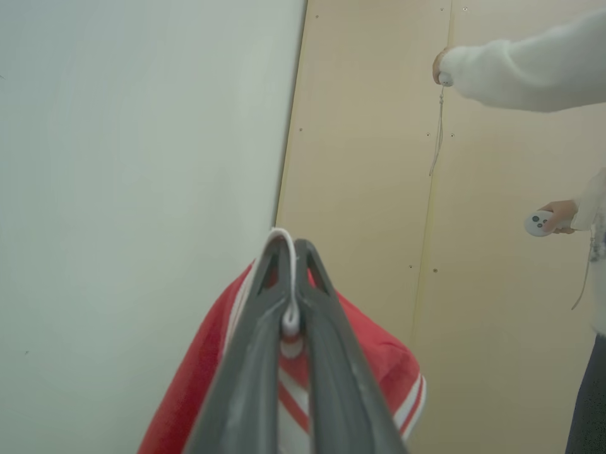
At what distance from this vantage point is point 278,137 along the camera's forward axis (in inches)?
48.75

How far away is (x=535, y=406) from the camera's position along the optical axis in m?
0.788

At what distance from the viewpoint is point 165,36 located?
0.666m

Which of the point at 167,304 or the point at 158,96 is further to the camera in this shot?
the point at 167,304

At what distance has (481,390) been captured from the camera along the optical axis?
32.04 inches

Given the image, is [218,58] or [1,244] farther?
[218,58]

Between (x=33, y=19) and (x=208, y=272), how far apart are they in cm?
69.3

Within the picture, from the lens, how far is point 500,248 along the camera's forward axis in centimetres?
84.2

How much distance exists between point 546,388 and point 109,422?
108.6 centimetres

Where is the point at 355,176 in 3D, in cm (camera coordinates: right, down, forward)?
(16.2, -15.5, 96.7)

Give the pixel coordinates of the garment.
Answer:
(287,314)

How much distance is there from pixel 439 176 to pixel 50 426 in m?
1.085

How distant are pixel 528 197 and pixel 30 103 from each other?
1.092 meters

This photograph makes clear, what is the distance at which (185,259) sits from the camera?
0.818m

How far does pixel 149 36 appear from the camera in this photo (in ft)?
2.037

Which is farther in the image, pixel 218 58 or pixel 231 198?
pixel 231 198

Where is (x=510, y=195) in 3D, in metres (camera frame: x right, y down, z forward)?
(0.556, -0.085, 0.848)

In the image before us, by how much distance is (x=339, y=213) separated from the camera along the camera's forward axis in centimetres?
96.5
